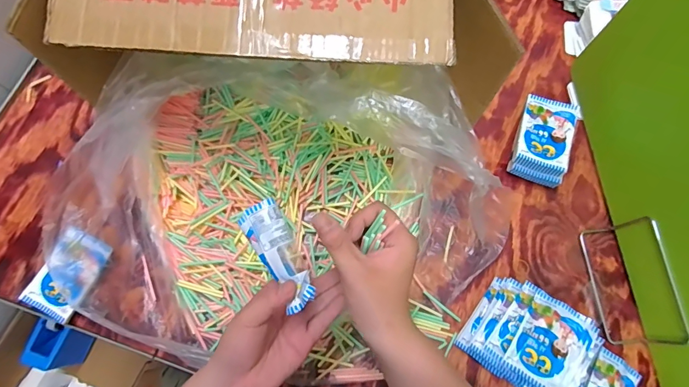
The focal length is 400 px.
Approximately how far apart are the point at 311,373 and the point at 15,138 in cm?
55.1

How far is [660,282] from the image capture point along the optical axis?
1.549 ft

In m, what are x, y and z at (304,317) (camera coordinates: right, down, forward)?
(-0.039, 0.122, 0.399)

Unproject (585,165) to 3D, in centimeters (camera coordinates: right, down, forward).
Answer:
(34.9, -4.1, 58.4)

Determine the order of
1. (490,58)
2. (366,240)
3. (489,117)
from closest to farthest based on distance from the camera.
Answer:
(366,240), (490,58), (489,117)

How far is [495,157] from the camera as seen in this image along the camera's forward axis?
0.59 m

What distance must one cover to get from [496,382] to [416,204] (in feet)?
0.79

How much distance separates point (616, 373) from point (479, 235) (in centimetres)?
21.6

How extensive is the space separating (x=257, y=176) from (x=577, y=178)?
456mm

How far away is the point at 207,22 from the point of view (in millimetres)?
377

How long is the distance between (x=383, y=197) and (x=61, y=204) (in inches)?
15.24

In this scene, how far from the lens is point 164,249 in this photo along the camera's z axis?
52.3cm

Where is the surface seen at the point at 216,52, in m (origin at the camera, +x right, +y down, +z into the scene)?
(-0.119, -0.132, 0.377)

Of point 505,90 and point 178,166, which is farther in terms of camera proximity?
point 505,90

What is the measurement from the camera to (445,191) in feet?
1.85

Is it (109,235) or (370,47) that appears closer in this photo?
(370,47)

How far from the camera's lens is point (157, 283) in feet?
1.75

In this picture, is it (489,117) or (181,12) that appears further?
(489,117)

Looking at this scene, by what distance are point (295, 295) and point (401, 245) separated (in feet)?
0.33

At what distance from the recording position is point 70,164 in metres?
0.44

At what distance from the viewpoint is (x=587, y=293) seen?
53.0 centimetres

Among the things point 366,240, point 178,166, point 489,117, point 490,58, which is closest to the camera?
point 366,240

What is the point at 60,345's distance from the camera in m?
0.76
